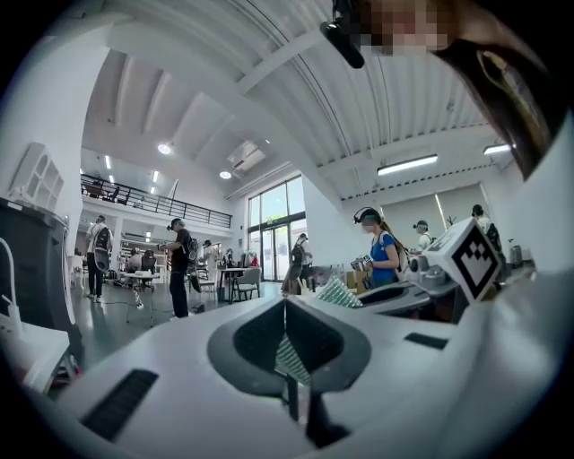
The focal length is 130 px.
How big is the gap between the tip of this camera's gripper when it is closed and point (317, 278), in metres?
3.802

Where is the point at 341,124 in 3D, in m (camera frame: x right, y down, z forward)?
(0.720, -1.366, 1.399)

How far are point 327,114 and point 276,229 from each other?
4418mm

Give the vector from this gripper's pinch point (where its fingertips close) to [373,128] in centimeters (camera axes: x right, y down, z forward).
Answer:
(119.6, -144.4, 127.9)

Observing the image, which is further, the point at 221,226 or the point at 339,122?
the point at 221,226

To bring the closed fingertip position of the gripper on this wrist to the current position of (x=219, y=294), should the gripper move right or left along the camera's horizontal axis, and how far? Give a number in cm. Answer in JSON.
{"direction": "left", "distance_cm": 140.2}

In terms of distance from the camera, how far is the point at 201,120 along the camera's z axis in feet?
10.836

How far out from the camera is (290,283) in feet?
12.299

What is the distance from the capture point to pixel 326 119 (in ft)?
4.496

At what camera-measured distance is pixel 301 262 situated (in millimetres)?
2673

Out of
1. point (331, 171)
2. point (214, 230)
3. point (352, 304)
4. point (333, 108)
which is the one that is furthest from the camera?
point (214, 230)

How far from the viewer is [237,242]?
613.1 centimetres

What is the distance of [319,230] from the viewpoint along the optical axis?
4.092m

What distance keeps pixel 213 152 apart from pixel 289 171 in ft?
10.530

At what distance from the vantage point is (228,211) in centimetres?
661.9

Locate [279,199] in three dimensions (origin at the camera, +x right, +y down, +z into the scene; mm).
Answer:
(-230, -1288, 5496)

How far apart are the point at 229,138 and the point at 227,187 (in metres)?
2.861

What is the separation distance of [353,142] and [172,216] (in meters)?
6.025

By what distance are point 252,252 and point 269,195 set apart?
2.552 metres

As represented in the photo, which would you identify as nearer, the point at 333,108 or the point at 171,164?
the point at 333,108

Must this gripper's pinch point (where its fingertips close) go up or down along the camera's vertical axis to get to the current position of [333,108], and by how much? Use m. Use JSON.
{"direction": "up", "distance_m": 1.463}

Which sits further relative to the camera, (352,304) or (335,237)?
(335,237)

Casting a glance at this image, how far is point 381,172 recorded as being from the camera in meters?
1.904

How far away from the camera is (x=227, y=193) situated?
21.653 ft

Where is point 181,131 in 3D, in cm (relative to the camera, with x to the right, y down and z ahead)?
(-366.1, -353.2, 345.8)

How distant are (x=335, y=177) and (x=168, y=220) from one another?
5724 mm

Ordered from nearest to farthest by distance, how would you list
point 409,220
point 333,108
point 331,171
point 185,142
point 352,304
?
point 352,304 → point 333,108 → point 331,171 → point 409,220 → point 185,142
